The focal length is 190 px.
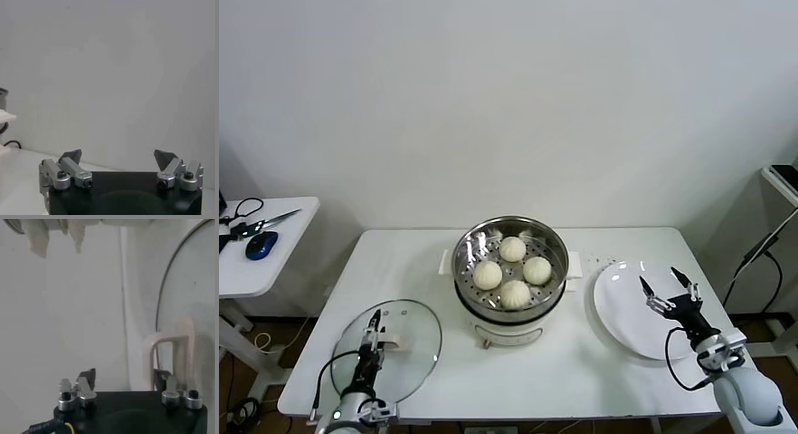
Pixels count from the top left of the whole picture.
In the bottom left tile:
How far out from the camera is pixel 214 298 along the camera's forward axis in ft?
0.600

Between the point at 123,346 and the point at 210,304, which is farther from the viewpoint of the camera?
the point at 123,346

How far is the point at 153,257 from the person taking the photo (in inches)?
13.12

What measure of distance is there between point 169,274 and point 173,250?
0.034m

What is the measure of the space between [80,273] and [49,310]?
0.481 feet

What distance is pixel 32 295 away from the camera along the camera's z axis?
58.2 cm

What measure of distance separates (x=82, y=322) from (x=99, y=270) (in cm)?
16.7

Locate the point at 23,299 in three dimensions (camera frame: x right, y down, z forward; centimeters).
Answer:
(-25.0, -8.1, 58.1)

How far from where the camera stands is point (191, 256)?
21.7 cm

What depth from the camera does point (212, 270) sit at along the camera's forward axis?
0.184 metres

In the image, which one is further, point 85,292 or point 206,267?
point 85,292

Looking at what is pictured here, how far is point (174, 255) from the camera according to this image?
0.256 metres

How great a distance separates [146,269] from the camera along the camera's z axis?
37.9 cm

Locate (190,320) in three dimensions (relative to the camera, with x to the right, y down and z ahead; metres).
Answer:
(0.109, -0.007, 0.247)

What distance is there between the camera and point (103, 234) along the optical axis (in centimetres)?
58.0

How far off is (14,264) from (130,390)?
53.5cm
